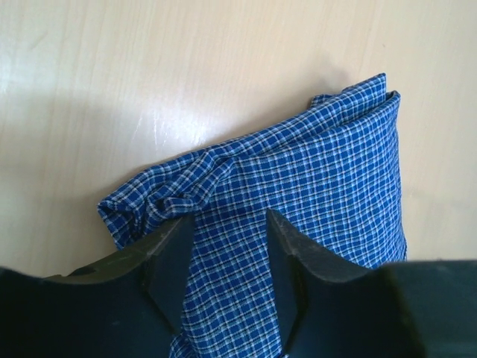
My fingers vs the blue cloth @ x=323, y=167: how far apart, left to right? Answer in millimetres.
56 millimetres to the right

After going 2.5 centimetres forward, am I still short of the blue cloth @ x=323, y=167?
yes

